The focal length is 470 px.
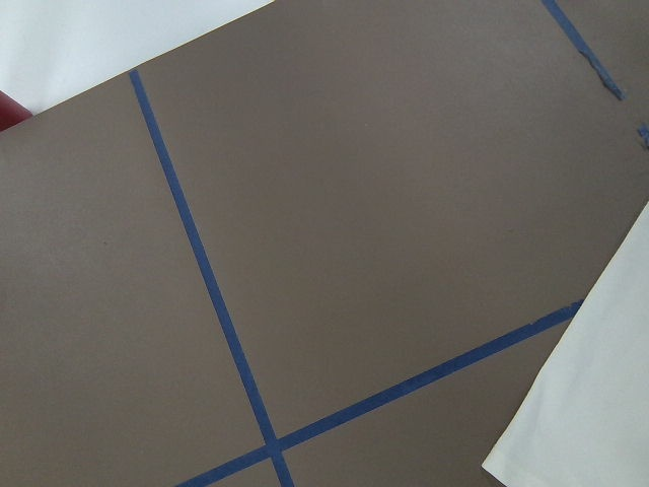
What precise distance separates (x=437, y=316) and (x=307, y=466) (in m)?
0.161

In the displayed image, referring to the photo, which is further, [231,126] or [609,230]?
[231,126]

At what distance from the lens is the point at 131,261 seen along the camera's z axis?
442mm

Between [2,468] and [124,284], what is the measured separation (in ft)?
0.617

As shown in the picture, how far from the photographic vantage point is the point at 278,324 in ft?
1.346

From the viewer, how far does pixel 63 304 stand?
0.440m

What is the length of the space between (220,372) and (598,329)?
31.2 cm

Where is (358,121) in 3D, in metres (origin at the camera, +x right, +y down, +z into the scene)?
(0.032, -0.119, 0.447)

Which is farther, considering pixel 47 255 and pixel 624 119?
pixel 47 255

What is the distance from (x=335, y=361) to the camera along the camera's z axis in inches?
15.60

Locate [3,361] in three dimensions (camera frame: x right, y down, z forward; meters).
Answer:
(-0.297, 0.107, 0.434)

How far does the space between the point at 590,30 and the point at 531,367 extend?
31.6 centimetres

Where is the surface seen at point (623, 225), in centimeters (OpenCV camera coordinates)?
(24.9, -1.7, 39.3)

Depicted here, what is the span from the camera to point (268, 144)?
453 mm

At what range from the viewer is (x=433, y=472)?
0.367 m

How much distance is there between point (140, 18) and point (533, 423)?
666 millimetres

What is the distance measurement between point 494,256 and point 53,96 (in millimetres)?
590

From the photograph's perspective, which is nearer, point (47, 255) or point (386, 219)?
point (386, 219)

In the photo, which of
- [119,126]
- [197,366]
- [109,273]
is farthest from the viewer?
[119,126]

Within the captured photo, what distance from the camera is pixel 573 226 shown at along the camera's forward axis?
0.398 m

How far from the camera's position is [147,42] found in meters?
0.626

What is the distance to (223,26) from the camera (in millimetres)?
492

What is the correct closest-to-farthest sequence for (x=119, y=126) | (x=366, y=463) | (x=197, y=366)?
(x=366, y=463), (x=197, y=366), (x=119, y=126)
